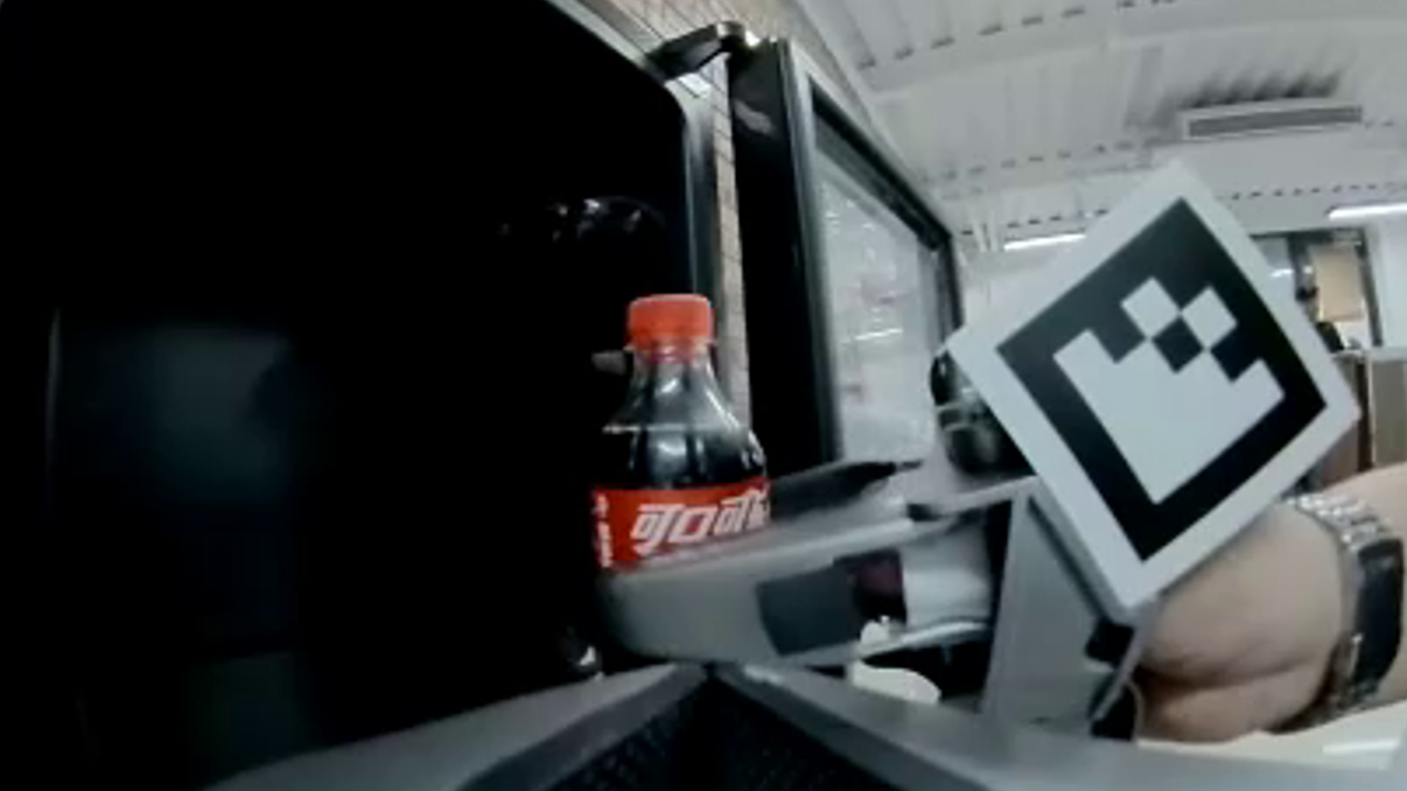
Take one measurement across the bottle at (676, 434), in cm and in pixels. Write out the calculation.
Actual size ~ 4.8 cm
Edges: (600, 434), (754, 434)
Size in the image = 754 - 600 = 154 px
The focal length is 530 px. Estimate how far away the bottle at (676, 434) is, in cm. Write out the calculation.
Depth = focal length * actual size / size in the image = 530 * 4.8 / 154 = 16.5 cm
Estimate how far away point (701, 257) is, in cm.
28.8
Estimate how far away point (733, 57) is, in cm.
28.8
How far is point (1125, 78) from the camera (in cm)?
244.7
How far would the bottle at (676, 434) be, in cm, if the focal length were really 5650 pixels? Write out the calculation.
Depth = focal length * actual size / size in the image = 5650 * 4.8 / 154 = 176.1 cm
